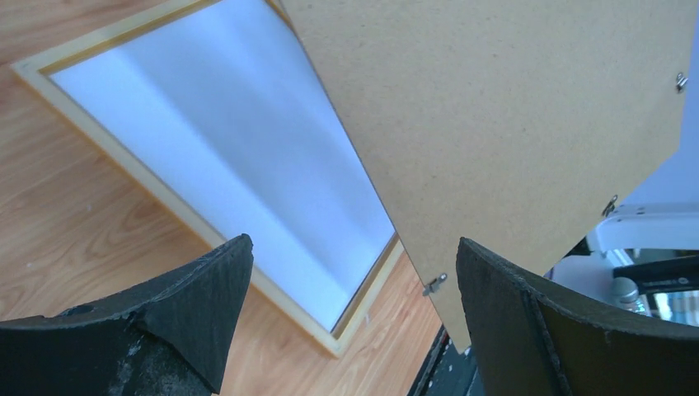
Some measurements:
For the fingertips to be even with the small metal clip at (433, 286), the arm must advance 2.4cm.
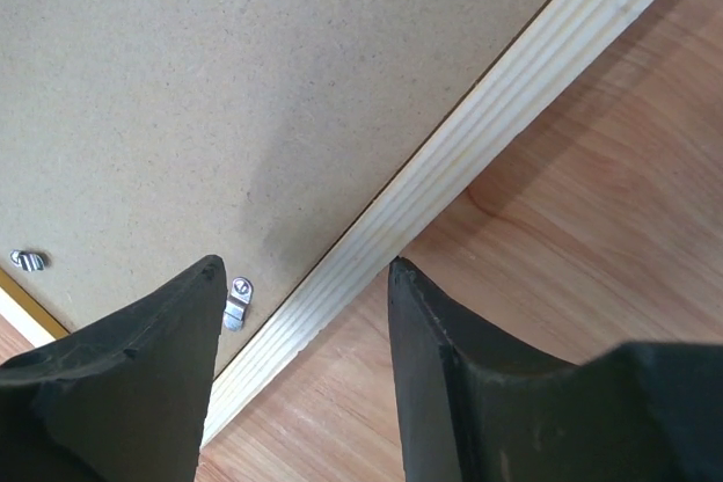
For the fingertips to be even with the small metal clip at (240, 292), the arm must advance 1.2cm.
